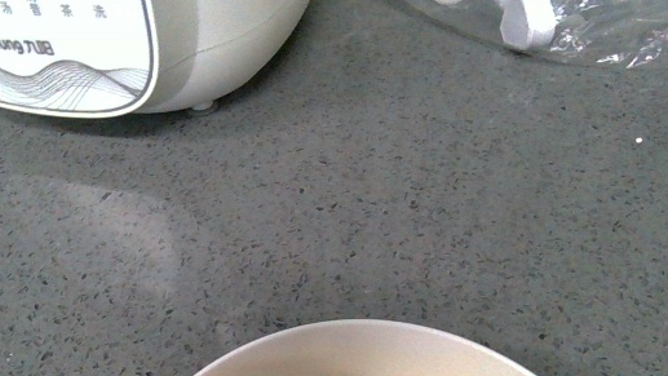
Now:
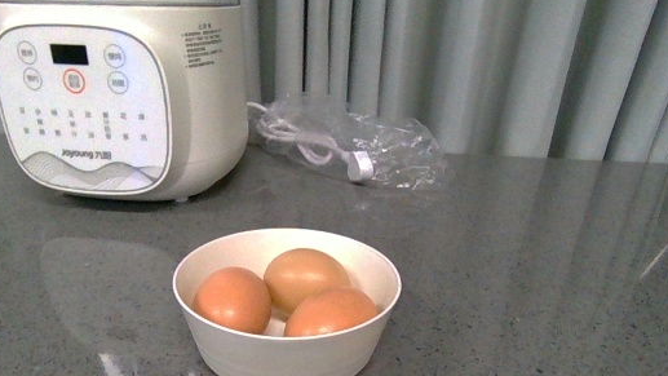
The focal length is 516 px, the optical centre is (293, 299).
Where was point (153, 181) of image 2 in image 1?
[135, 95]
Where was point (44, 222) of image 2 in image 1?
out of view
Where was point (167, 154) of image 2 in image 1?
[150, 46]
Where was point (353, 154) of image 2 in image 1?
out of view
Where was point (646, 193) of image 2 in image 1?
out of view
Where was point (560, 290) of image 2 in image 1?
out of view
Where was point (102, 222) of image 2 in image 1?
[68, 165]
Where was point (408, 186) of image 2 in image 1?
[621, 61]
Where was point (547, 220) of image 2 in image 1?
out of view
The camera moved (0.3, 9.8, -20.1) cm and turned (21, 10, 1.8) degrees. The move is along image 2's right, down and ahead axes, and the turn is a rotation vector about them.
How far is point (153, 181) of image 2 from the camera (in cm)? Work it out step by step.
In image 1: (135, 95)
Lens distortion: small
With the camera's turn undone = (135, 95) rotated by (-21, -10, -1.8) degrees = (41, 294)
Parallax in y = 294 - 181 = 113 px
Pixels from centre = 294 - 299 = -5 px
Depth = (focal length · move down - pixels from centre · move ahead) / parallax = (516 · 9.8 - (-5) · (-20.1)) / 113 = (5056.8 - 100.5) / 113 = 4956.3 / 113 = 43.9 cm
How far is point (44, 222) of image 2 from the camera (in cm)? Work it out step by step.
In image 1: out of view, so can't triangulate
Depth by eye ≈ 45.2 cm
